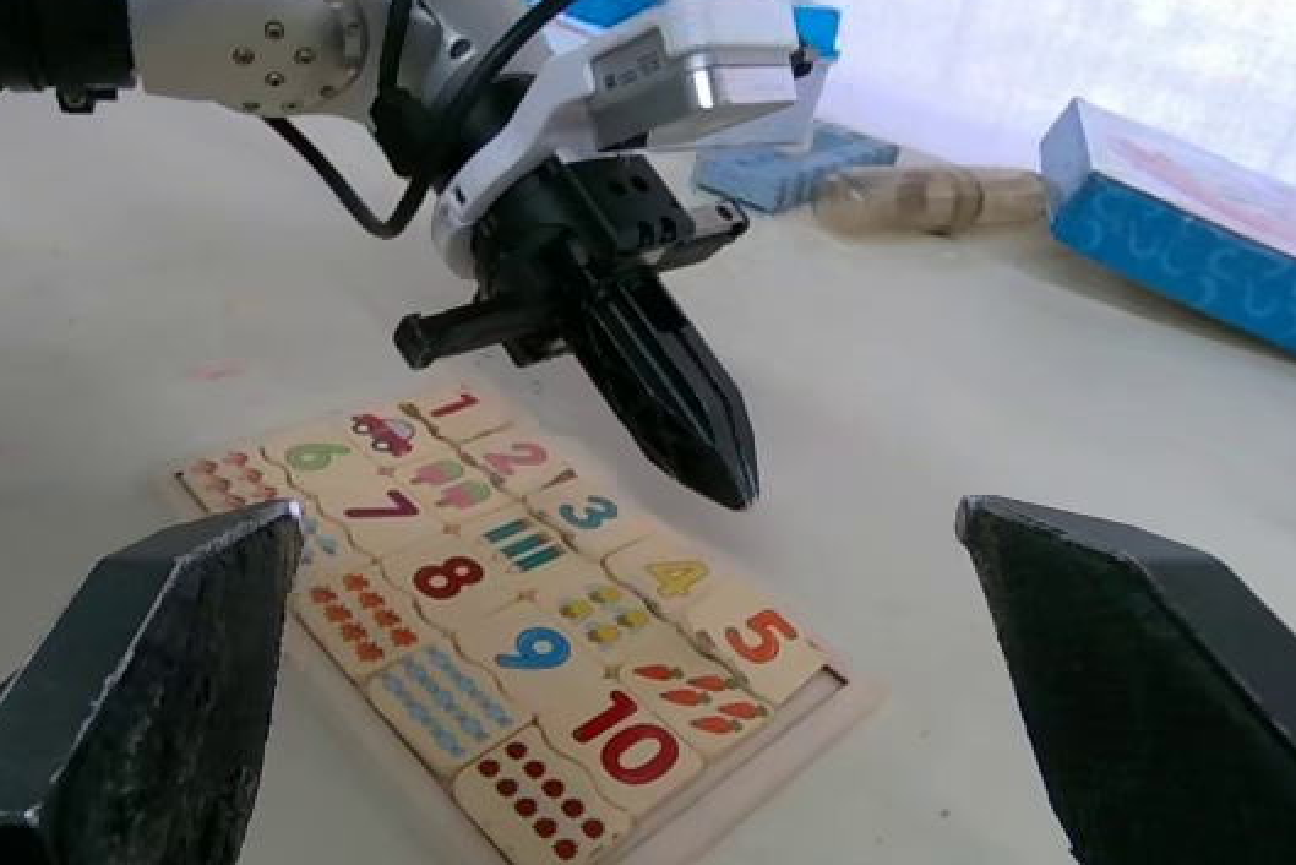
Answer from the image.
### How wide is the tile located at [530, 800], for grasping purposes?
36 millimeters

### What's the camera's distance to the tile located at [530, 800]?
226 millimeters

